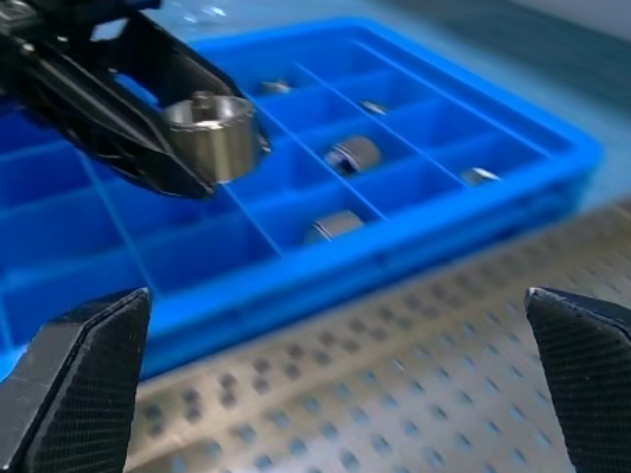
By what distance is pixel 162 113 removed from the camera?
176 millimetres

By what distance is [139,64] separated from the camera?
217mm

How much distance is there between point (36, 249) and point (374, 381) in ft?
0.555

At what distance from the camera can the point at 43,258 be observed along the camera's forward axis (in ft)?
0.834

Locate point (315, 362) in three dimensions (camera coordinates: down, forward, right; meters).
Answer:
(0.055, 0.235, 0.000)

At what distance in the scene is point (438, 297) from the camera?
0.842 feet

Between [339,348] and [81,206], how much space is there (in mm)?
138

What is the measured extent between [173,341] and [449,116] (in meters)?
0.242

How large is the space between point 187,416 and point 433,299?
12.2cm

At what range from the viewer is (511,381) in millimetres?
243

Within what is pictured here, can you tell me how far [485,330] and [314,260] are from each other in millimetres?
101

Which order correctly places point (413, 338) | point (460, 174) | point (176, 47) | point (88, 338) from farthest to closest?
point (460, 174) → point (413, 338) → point (176, 47) → point (88, 338)

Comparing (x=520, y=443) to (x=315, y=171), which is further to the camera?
(x=315, y=171)

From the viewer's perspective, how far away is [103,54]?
20.8 centimetres

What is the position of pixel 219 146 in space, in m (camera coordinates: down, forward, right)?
(-0.029, 0.175, -0.031)

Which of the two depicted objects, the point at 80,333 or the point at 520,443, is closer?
the point at 80,333

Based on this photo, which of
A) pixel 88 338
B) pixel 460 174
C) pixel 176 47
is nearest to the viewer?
pixel 88 338

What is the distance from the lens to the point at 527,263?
0.284 m

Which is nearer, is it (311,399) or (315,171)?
(311,399)

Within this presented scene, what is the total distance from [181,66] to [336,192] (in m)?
0.106

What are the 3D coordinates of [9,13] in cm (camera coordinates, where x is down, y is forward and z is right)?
(-7.1, 16.7, -9.7)

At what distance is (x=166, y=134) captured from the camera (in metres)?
0.169

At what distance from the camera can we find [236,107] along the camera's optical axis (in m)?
0.187
